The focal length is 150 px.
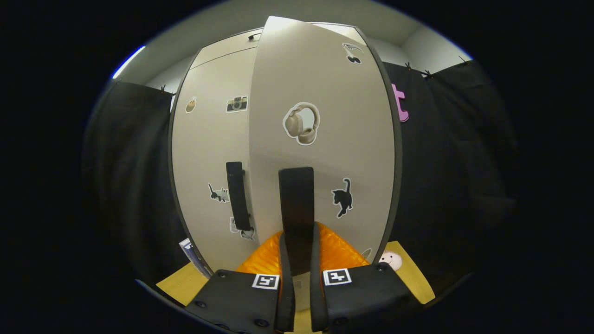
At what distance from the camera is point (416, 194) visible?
26.47 inches

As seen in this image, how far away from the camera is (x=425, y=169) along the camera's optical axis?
65.0 centimetres

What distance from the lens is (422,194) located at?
665 mm

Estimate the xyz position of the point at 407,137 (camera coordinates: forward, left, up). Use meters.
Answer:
(0.677, -0.635, 0.219)

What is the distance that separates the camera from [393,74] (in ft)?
2.016

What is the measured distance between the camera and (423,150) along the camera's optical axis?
0.640 metres

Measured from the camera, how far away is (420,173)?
662 mm

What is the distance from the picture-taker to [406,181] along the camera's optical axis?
68.8 cm

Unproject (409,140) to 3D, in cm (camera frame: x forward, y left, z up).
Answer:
(67.0, -65.1, 20.0)

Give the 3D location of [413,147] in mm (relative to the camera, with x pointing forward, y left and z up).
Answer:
(665, -669, 154)

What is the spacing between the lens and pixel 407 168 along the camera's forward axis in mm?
687

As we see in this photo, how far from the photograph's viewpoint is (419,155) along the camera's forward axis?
2.146 ft
